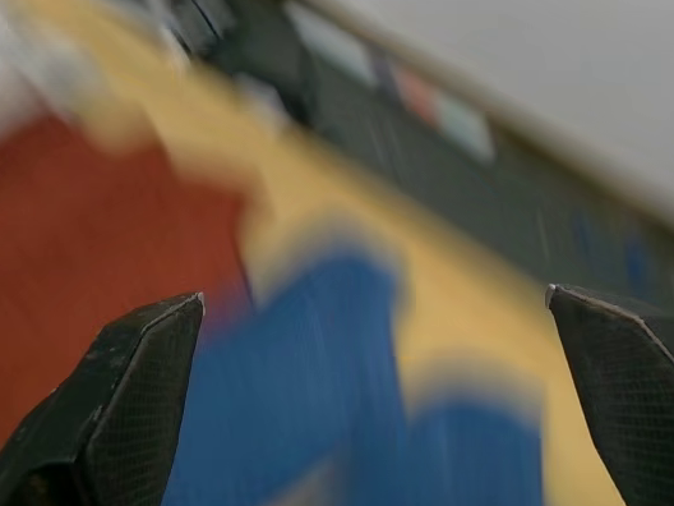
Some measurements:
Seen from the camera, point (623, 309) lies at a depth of 80 mm.
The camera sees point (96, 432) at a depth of 60 mm.
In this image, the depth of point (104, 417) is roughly 62 mm.
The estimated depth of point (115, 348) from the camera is 73 mm.
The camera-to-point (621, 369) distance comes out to 80 mm.
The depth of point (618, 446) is 80 mm.
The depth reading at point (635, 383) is 76 mm.
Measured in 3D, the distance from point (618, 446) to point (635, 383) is 12 mm.
